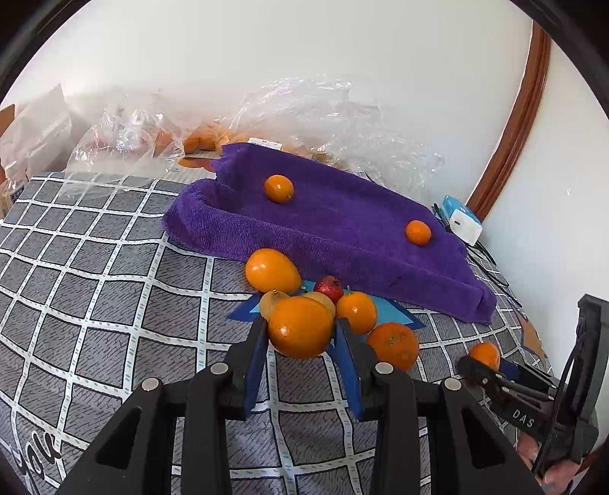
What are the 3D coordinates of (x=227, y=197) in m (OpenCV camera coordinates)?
(-0.069, -0.062, 0.205)

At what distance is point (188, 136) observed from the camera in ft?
0.82

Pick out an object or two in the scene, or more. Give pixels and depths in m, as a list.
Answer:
- large orange [301, 326]: 0.104 m
- purple towel [343, 229]: 0.269 m

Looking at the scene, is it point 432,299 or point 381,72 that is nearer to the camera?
point 432,299

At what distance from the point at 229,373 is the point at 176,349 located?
65mm

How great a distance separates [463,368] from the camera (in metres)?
0.16

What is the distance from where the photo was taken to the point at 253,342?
9.1 cm

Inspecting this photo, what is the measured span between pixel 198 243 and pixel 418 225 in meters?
0.28

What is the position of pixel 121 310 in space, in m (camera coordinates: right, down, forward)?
(-0.113, 0.029, 0.114)

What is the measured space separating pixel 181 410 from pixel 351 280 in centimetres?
16.1

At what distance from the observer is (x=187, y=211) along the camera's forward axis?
0.16 meters

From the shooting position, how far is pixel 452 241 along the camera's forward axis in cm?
29.6

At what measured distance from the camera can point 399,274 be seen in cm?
19.7

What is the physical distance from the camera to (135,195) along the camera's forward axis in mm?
191

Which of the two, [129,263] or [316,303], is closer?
[316,303]

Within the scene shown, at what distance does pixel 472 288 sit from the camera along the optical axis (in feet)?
0.71

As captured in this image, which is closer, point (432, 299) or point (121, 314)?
point (121, 314)

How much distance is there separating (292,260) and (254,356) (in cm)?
10.3
